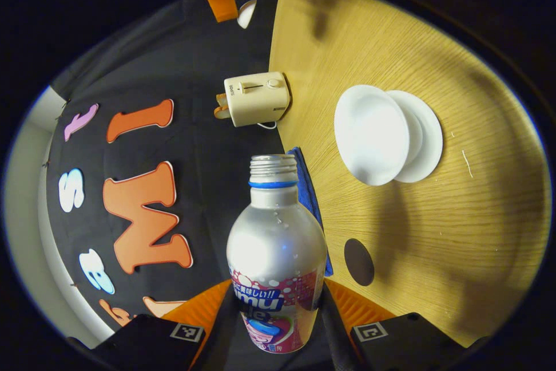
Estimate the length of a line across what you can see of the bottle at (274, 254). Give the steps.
True span: about 5.7 cm
Edge pixels: (226, 254), (326, 254)
Span in pixels = 326 - 226 = 100 px
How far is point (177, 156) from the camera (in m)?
0.477
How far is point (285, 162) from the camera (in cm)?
9.3
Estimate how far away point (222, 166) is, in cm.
51.3
